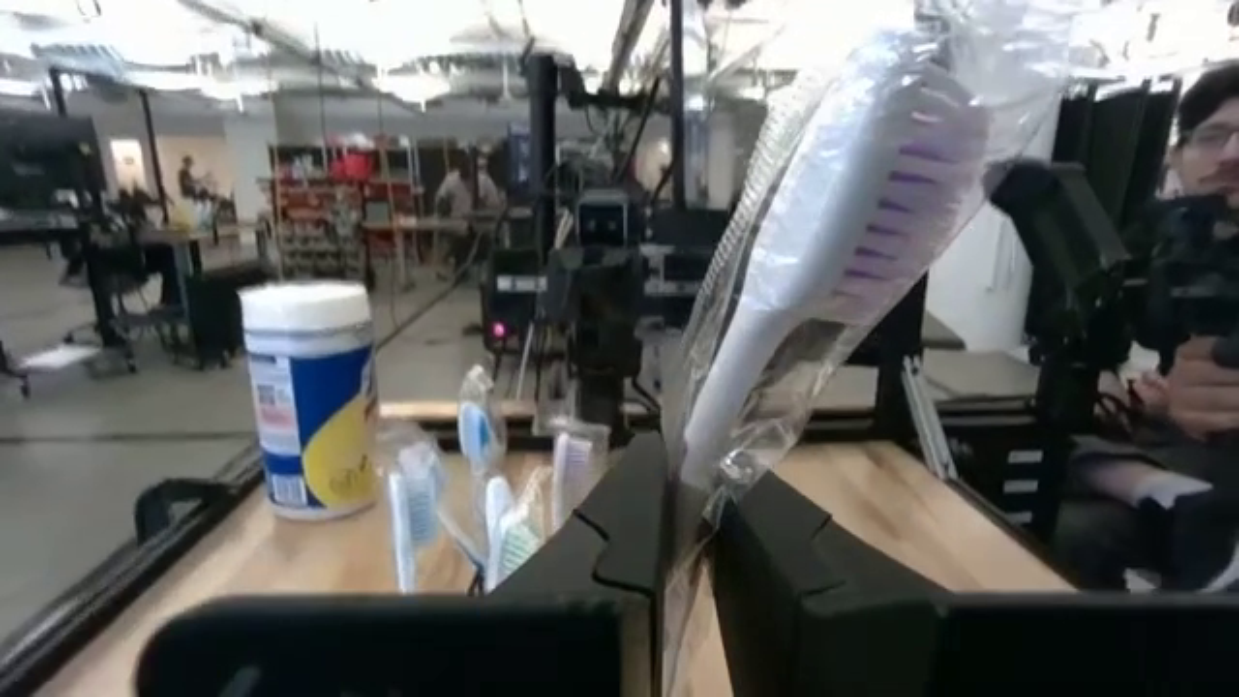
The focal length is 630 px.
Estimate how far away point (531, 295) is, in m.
0.539
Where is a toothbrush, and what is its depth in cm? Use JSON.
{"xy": [876, 184], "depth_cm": 7.5}
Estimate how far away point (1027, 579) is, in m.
0.504
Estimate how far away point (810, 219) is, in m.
0.079
